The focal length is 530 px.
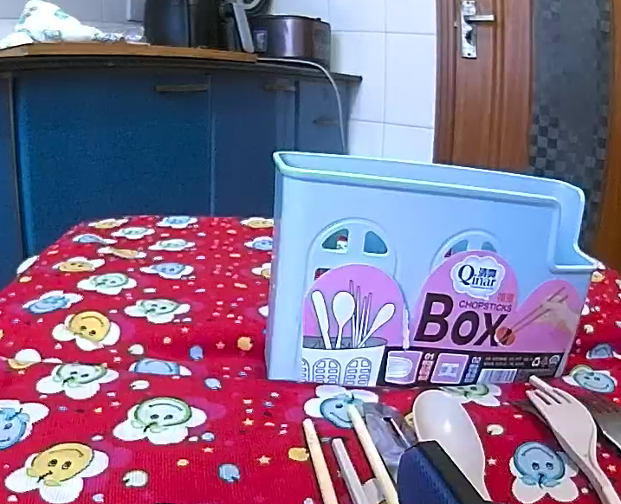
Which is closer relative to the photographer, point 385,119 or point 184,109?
point 184,109

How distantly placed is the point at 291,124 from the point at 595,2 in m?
1.00

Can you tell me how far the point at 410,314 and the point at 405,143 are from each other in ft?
4.88

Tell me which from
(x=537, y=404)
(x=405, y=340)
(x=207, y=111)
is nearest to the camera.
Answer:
(x=537, y=404)

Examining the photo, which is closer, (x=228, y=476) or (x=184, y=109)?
(x=228, y=476)

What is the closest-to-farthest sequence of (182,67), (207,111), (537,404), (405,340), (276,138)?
(537,404), (405,340), (182,67), (207,111), (276,138)

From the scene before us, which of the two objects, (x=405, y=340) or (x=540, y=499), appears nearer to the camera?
(x=540, y=499)

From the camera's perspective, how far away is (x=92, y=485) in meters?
0.17

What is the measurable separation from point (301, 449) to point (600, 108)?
1.54m

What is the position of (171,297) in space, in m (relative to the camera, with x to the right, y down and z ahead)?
(-0.095, 0.031, 0.358)

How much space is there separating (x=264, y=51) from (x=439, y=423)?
147.3 centimetres

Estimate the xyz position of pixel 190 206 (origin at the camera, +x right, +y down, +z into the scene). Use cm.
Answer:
(-23.7, -9.1, 104.1)

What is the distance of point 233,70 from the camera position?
3.573ft

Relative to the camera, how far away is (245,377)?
11.60 inches

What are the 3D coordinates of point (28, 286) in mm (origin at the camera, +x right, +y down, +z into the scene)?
(-200, 23, 343)

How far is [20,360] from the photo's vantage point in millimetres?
261

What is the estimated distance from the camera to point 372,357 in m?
0.27

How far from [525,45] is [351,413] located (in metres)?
1.50

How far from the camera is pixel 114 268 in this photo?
39.3 cm

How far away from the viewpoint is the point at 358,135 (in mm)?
1739

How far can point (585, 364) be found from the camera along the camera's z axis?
33.6cm

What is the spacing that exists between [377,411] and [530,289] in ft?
0.35

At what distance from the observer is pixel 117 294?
35.0 cm
